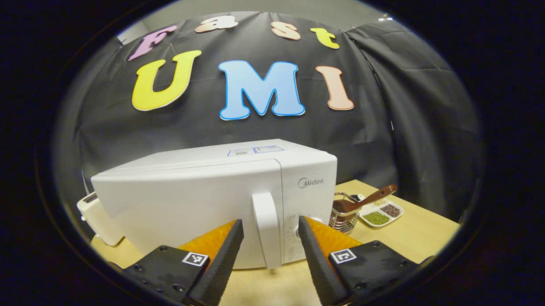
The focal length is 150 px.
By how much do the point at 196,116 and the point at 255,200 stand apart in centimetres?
47.6

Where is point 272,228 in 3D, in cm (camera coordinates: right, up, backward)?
(0.1, -9.0, -13.1)

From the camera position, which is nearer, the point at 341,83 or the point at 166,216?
the point at 166,216

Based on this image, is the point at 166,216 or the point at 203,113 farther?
the point at 203,113

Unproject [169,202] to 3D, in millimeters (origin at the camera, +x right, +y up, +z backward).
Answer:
(-122, -66, -127)

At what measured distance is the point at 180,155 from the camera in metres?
0.242

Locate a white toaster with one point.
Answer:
[98, 217]

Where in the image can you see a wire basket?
[343,215]

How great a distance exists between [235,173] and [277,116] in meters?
0.471

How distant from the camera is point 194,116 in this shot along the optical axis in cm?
46.9

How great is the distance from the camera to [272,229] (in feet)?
0.430

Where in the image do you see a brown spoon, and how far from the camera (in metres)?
(371, 198), 0.228 metres

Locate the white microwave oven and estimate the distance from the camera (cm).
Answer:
(196, 201), 13.4 cm

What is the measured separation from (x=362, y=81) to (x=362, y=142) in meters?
0.478

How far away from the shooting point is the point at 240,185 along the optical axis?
14.2 centimetres

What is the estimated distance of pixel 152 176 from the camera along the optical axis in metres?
0.121

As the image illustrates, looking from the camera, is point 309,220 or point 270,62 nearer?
point 309,220

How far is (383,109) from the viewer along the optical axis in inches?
27.79

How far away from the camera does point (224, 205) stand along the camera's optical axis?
142 millimetres

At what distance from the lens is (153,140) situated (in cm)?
42.2

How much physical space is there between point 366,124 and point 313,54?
0.535 metres
